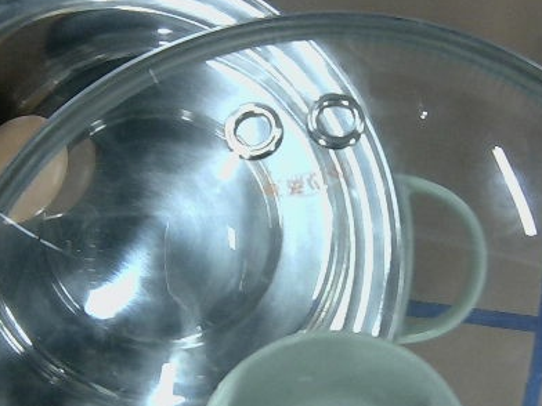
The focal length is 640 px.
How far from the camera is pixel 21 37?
11.09 inches

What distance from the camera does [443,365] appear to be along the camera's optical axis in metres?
0.384

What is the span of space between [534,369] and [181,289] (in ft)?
0.742

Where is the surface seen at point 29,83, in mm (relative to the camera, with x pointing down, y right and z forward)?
(-59, -118, 320)

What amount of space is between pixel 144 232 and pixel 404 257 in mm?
116

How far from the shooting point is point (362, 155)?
256 millimetres

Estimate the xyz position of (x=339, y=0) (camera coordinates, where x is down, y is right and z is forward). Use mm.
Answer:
(-117, 40, 373)

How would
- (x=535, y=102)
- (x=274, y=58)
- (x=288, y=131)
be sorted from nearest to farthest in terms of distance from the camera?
(x=535, y=102) < (x=274, y=58) < (x=288, y=131)

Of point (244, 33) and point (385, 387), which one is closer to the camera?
point (385, 387)

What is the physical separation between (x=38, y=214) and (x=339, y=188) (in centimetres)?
13.0

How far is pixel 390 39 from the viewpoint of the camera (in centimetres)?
19.8

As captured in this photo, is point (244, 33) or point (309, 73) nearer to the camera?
point (244, 33)

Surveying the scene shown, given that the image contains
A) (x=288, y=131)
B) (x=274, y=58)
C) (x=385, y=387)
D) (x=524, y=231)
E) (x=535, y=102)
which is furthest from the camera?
(x=524, y=231)

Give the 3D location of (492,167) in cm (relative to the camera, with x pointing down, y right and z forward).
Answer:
(-2.1, 13.1, 37.4)

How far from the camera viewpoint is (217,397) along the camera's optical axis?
157 mm

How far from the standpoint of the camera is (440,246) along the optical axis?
380mm

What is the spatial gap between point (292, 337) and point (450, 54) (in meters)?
0.101

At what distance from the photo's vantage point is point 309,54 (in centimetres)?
23.2

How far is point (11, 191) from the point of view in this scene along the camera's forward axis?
19.8 cm

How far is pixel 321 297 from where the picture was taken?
0.294 m

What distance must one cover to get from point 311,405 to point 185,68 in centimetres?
10.7

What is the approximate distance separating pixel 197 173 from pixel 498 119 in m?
0.187

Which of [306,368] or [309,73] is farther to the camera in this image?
[309,73]
